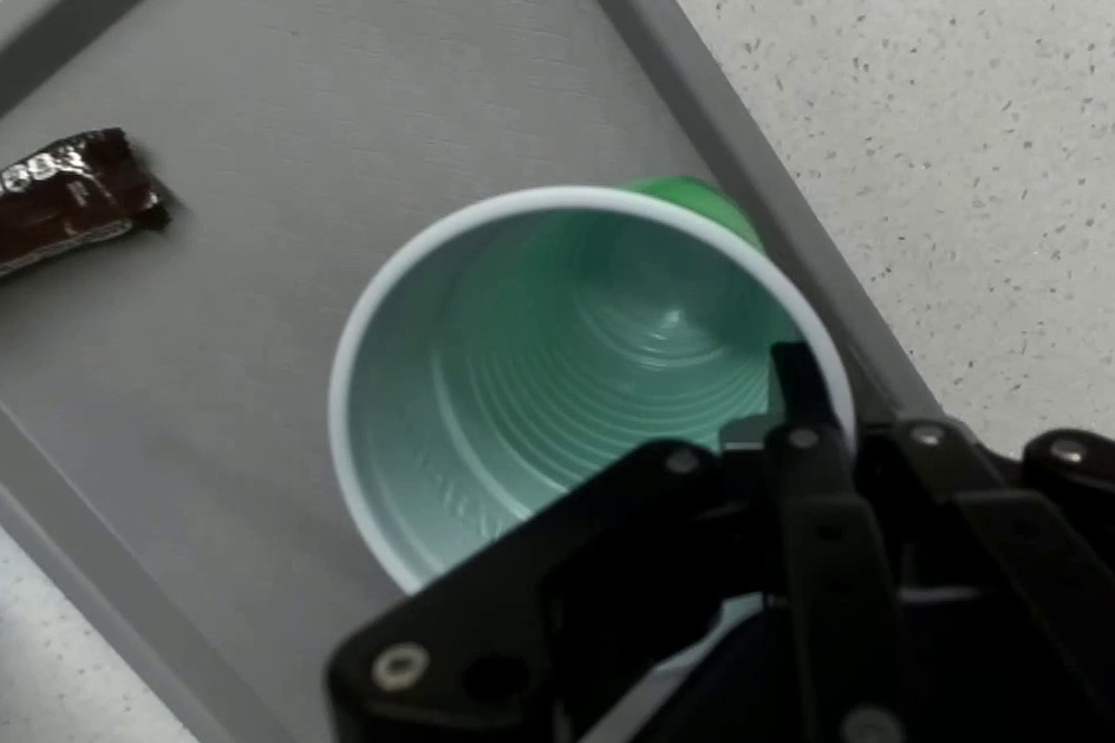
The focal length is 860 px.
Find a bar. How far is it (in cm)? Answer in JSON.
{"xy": [24, 206], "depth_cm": 27.5}
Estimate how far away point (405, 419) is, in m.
0.176
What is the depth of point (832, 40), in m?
0.280
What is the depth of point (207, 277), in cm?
30.5
